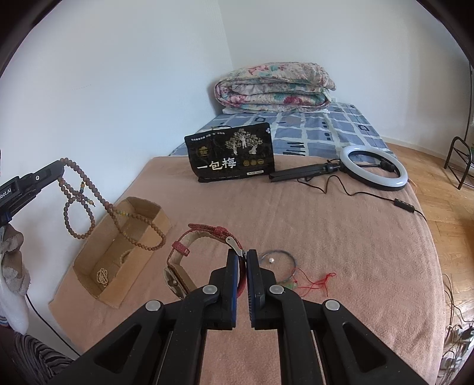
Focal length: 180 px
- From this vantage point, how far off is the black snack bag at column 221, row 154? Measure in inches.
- 19.2 inches
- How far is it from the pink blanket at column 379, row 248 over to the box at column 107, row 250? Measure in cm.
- 64.9 centimeters
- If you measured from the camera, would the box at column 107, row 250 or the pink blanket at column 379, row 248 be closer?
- The pink blanket
